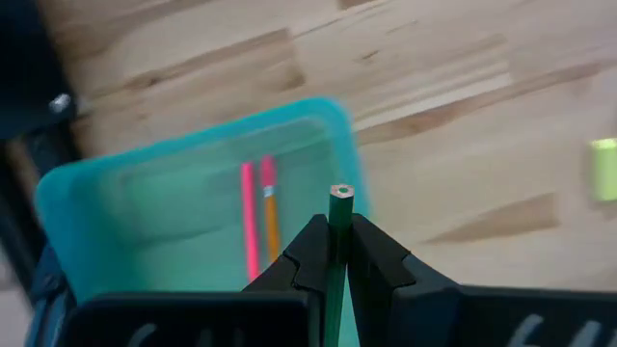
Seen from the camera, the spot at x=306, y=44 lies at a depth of 23.4 centimetres.
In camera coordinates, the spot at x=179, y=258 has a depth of 25.9 centimetres.
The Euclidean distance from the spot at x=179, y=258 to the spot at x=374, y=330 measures 22.9 centimetres.
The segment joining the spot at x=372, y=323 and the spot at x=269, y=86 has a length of 20.3 centimetres.
